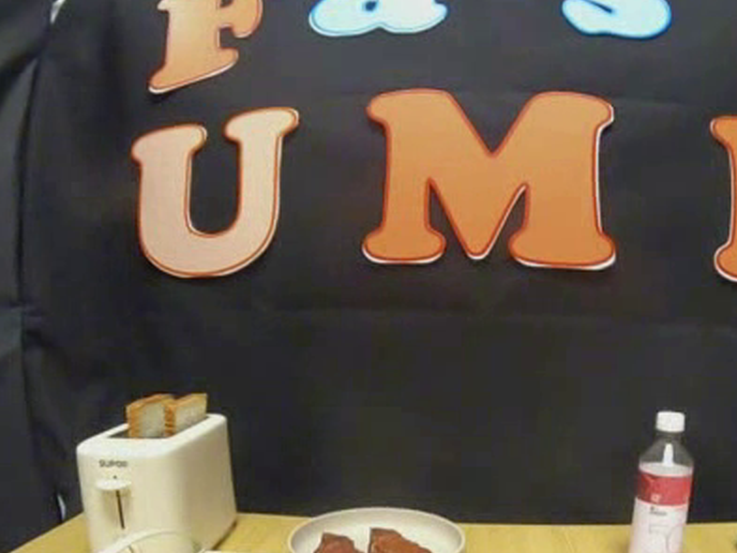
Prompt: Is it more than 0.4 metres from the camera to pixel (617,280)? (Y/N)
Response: Y

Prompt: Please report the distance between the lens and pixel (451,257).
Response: Roughly 0.849 metres from the viewpoint.

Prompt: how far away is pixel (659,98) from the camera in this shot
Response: It's roughly 0.828 metres from the lens.

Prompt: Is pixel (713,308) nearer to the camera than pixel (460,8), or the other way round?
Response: I'd say pixel (713,308).

